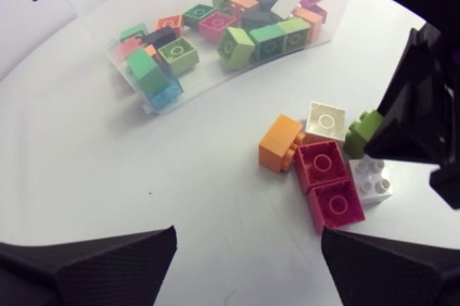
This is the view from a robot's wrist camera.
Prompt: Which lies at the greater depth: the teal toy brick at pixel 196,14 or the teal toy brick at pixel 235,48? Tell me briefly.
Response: The more distant is the teal toy brick at pixel 235,48.

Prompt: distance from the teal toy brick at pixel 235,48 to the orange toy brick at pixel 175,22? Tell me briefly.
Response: Somewhere around 6.9cm.

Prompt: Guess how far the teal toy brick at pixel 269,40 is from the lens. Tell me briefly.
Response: The camera is 20.8cm from the teal toy brick at pixel 269,40.

